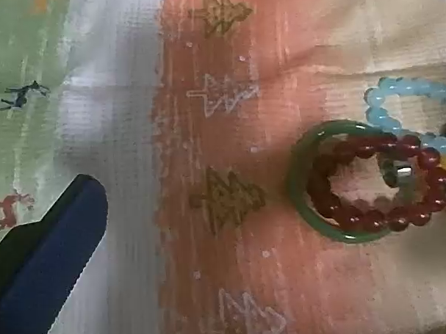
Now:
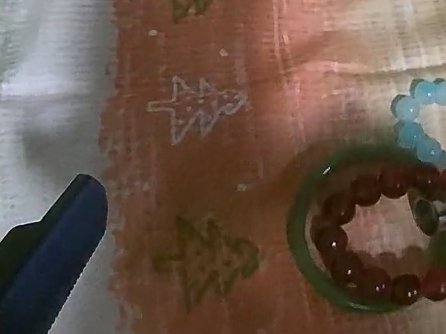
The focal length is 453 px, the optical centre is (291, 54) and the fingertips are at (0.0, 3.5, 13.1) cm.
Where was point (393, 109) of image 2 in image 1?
[365, 98]
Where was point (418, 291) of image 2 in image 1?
[382, 222]
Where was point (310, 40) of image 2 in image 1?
[304, 51]
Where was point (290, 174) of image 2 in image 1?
[289, 141]
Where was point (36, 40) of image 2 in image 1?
[99, 48]
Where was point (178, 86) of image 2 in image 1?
[208, 80]
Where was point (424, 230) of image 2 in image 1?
[388, 184]
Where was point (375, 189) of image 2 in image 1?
[351, 152]
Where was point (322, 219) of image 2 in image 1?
[312, 173]
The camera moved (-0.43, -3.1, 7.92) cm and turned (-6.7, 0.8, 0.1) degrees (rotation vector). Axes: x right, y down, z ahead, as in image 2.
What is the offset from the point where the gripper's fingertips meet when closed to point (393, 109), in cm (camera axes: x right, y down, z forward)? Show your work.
Same point in image 1: (365, 98)
Lens distortion: small
Without the rotation = (365, 98) rotated by (6.7, -0.8, -0.1) degrees = (358, 45)
Disparity in y = 45 - 109 = -64 px
Pixels from centre = 45 - 54 = -9 px
Depth = (focal length * move down - pixels from centre * move ahead) / disparity = (453 * (-3.1) - (-9) * 7.92) / (-64) = (-1404.3 - (-71.28)) / (-64) = -1333.02 / (-64) = 20.8 cm
Right of the camera = (x - centre x) * depth / focal length = (393 - 291) * 20.8 / 453 = 4.7 cm
Down from the camera = (y - centre y) * depth / focal length = (109 - 54) * 20.8 / 453 = 2.5 cm
From the fingertips = (right, down, depth) - fingertips = (4.7, 2.5, 20.8) - (0.0, 3.5, 13.1) = (4.7, -1.0, 7.7) cm
Between the fingers? no
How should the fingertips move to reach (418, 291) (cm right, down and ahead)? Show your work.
Same point in image 1: (382, 222)
Lens distortion: too large to triangulate
Depth by eye ~ 15.5 cm
Right of the camera ~ 5.0 cm
Down from the camera ~ 9.3 cm
From the fingertips = (right, down, depth) - fingertips = (5.0, 9.3, 15.5) - (0.0, 3.5, 13.1) = (5.0, 5.8, 2.4) cm
Between the fingers? no
